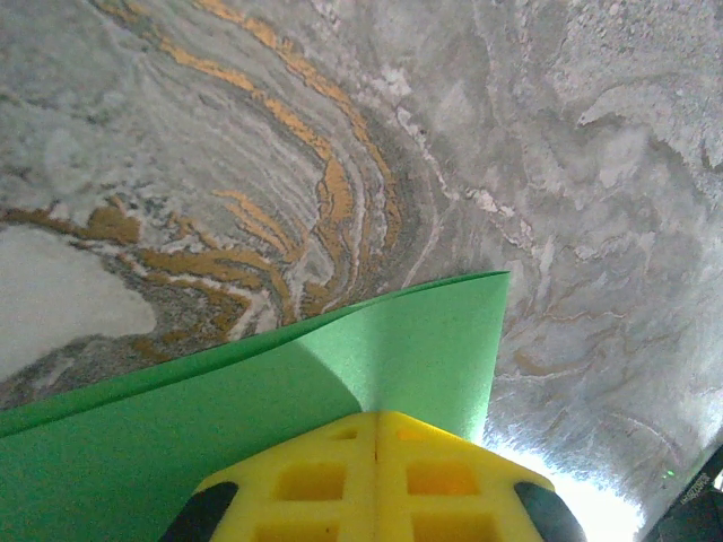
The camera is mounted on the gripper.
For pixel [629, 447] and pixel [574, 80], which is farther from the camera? pixel [629, 447]
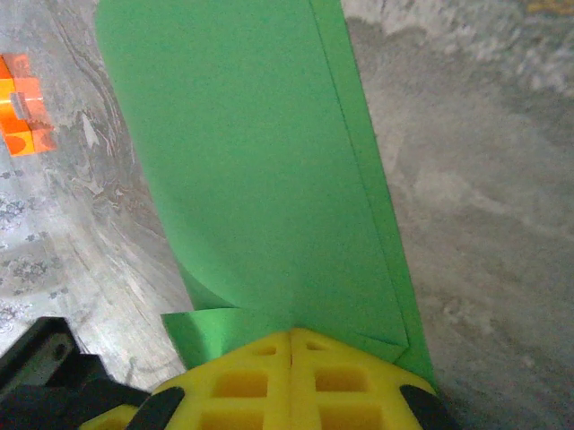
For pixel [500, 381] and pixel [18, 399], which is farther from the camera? pixel [18, 399]
